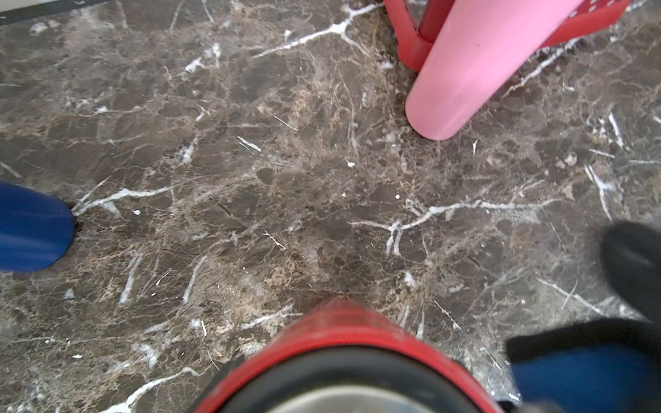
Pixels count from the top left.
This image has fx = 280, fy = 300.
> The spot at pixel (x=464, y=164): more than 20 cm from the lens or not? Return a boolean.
true
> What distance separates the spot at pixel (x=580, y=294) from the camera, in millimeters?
270 mm
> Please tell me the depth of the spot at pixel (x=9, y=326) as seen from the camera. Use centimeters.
24.4 cm
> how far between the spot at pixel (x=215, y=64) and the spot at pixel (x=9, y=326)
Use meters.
0.285 m
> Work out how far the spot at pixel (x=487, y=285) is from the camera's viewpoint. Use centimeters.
26.8 cm
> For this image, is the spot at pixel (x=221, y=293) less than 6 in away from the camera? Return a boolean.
false
